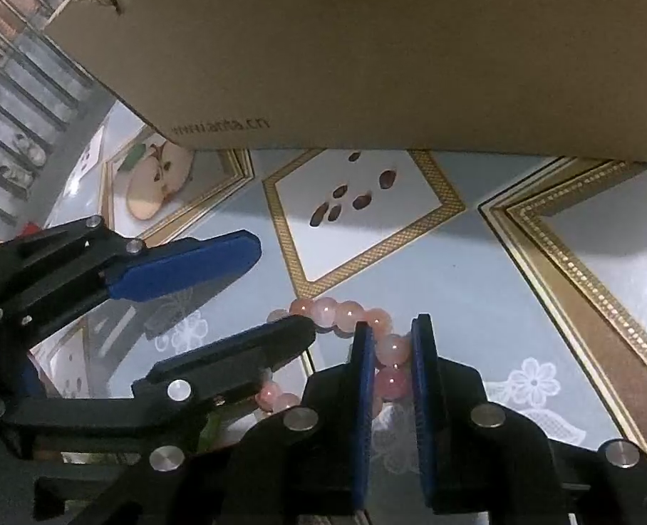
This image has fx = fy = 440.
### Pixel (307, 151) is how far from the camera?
190 mm

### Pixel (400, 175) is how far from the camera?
159 mm

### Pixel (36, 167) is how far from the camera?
2059 mm

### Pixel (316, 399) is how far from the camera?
93 mm

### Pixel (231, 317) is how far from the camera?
175 mm

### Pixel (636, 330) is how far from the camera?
95 mm

